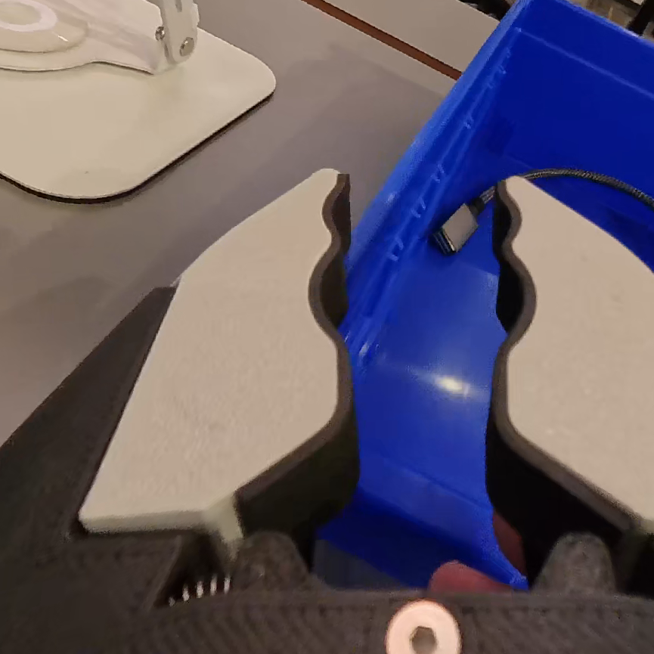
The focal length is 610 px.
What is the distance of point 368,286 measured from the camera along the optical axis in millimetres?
153

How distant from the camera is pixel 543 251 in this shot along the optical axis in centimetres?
9.7

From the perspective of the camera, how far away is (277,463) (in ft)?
0.242

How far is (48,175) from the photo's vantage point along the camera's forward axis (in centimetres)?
25.9

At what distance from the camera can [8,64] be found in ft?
0.942

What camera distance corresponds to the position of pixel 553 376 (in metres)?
0.078

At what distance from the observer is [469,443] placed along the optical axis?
0.229 m
